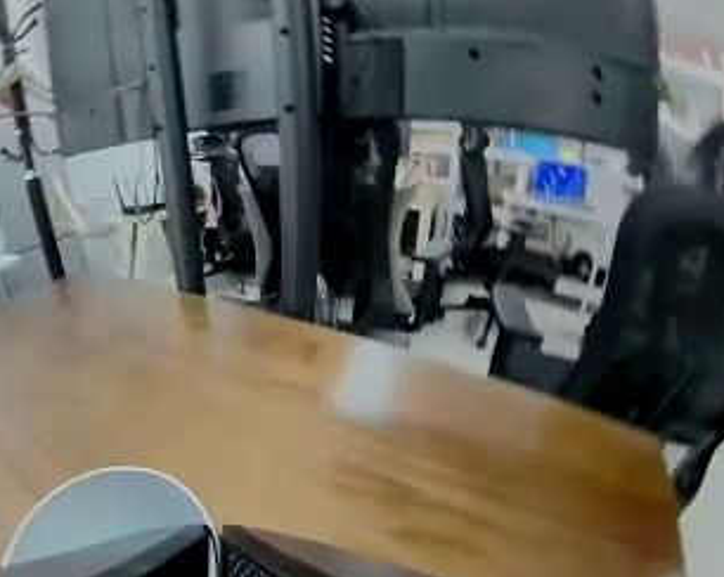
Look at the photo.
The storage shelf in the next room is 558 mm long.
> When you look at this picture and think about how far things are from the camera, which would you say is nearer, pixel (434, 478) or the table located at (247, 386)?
Pixel (434, 478).
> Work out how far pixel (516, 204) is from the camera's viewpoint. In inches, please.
102.6 inches.
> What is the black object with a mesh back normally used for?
Sitting on
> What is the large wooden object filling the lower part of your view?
It is a wooden table.
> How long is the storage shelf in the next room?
558 mm
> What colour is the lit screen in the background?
The lit screen is bright blue.
